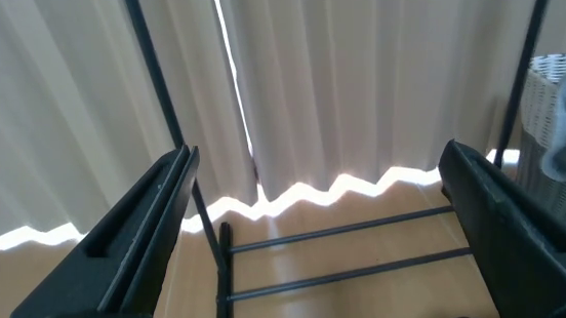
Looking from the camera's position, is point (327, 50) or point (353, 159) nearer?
point (327, 50)

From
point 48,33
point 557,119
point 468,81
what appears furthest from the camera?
point 468,81

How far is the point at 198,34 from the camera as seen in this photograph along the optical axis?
2.816ft

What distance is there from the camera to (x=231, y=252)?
1.01 metres

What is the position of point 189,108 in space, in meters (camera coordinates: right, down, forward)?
(-0.275, -0.148, 0.990)

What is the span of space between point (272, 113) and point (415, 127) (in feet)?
1.51

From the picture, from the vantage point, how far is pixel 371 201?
1109 mm

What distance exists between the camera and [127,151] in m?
1.04

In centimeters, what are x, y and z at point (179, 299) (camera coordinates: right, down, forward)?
(-28.7, 38.9, 92.3)

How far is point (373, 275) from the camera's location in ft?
2.89

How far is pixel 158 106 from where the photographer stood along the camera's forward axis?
36.32 inches

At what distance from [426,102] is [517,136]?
26.2 centimetres

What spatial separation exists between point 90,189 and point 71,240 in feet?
0.76

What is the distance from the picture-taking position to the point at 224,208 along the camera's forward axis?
1.18 m

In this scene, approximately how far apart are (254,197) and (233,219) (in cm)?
10.4

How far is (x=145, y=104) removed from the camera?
934 mm

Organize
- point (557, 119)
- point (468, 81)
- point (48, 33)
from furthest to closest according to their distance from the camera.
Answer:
point (468, 81) > point (48, 33) > point (557, 119)

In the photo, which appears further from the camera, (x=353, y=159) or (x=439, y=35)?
(x=353, y=159)

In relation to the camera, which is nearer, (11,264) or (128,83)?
(128,83)

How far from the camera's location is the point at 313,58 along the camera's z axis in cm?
89.3

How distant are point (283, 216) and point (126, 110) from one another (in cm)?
57.7

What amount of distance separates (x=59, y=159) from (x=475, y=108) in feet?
4.28

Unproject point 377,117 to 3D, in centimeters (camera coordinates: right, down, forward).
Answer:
(28.5, -12.6, 100.9)
